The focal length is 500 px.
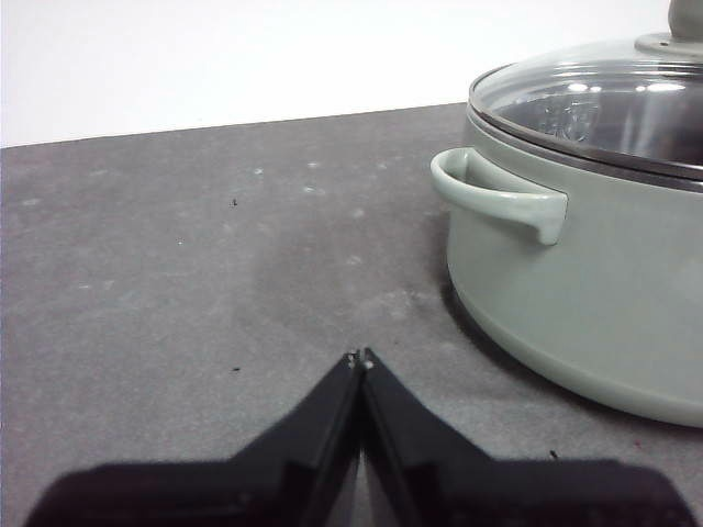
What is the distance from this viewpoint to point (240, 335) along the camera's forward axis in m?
0.330

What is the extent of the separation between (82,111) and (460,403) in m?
0.664

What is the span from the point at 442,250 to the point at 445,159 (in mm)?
166

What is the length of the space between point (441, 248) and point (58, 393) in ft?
0.945

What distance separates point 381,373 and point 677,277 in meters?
0.149

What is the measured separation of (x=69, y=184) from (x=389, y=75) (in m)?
0.476

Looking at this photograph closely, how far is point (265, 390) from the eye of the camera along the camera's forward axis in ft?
0.942

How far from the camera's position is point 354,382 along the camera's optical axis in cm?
11.0

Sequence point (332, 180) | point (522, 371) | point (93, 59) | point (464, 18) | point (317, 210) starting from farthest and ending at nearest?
1. point (464, 18)
2. point (93, 59)
3. point (332, 180)
4. point (317, 210)
5. point (522, 371)

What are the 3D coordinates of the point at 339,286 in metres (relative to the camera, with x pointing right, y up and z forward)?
(-0.015, -0.017, 0.376)

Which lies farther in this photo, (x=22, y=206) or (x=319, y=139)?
(x=319, y=139)

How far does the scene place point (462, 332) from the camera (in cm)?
32.5

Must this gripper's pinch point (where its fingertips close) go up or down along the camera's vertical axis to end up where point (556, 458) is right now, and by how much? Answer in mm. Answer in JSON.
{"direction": "down", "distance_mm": 67}

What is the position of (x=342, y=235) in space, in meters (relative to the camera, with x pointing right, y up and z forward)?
(-0.016, 0.026, 0.444)

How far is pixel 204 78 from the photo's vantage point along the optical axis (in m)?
0.710

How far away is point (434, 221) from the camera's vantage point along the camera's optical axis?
0.460 m

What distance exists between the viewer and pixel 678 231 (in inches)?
7.54

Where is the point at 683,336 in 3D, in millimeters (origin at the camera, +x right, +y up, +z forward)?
(135, -30, 208)

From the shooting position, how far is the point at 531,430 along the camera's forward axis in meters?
0.257

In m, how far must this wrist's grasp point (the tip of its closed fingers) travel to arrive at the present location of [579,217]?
0.131

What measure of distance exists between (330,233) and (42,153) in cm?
46.0

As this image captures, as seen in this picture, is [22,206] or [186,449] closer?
[186,449]

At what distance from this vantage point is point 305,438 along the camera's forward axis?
85 mm

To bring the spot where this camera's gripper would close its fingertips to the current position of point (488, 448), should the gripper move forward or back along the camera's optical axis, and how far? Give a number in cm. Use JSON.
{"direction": "forward", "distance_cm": 11.7}

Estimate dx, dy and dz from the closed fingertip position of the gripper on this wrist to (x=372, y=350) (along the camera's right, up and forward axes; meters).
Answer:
(0.008, -0.028, 0.180)

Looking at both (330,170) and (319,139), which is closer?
(330,170)

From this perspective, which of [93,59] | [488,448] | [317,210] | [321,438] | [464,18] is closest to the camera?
[321,438]
